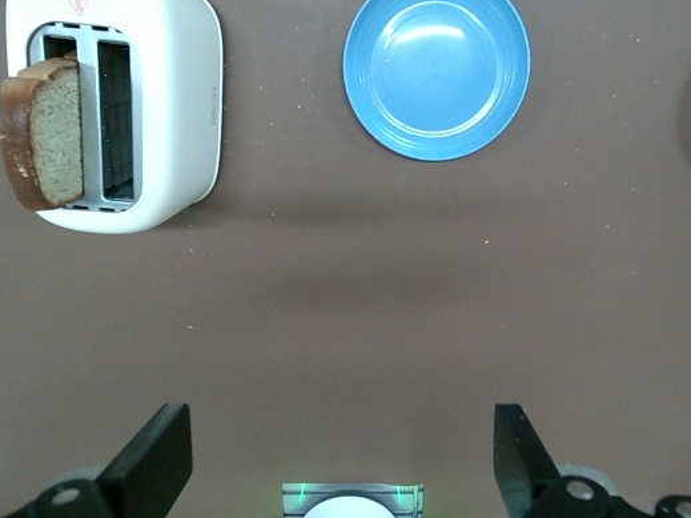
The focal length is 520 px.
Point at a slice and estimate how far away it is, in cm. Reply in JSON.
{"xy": [40, 100], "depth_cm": 36.0}
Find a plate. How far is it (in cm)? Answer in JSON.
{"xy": [436, 53], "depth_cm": 55.8}
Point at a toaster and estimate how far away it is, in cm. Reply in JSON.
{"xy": [143, 33], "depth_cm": 40.1}
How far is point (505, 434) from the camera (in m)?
0.136
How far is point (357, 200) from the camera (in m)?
0.605
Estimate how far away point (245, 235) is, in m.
0.611
